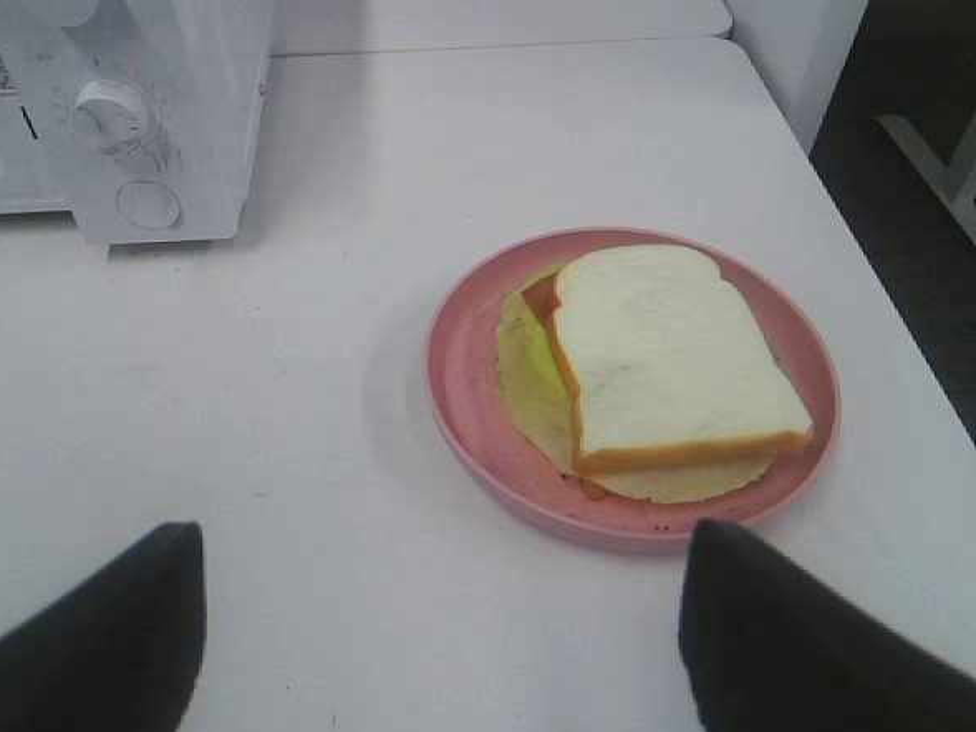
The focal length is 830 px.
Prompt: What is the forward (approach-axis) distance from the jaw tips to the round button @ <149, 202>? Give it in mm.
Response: Close to 396 millimeters.

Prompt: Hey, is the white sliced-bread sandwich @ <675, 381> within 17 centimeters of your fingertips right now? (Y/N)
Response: N.

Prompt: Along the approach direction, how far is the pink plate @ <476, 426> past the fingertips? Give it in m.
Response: Close to 0.294 meters.

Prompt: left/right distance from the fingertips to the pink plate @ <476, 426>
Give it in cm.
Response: Estimate: 2.2 centimeters right.

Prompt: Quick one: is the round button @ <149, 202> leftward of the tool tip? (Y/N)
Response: Y.

